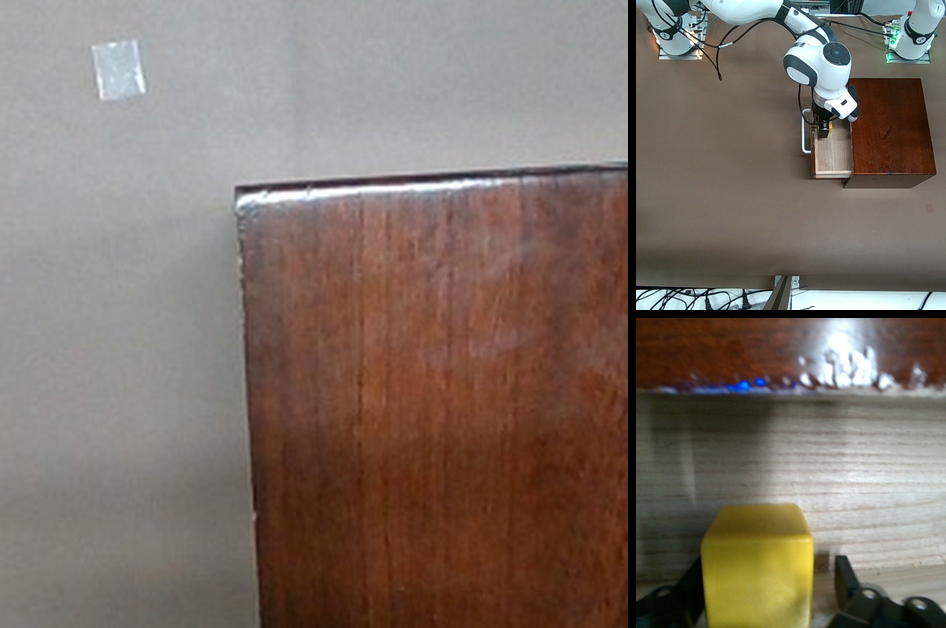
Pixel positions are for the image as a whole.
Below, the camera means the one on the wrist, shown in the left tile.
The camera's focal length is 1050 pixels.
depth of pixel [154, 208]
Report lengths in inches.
Around 22.0in.

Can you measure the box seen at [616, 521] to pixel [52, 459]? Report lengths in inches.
Around 12.4in.

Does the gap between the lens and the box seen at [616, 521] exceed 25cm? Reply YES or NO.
YES.

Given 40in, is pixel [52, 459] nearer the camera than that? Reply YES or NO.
YES.

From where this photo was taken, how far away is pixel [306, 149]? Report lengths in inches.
Around 22.2in.

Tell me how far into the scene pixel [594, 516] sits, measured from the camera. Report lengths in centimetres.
Around 37.2cm.

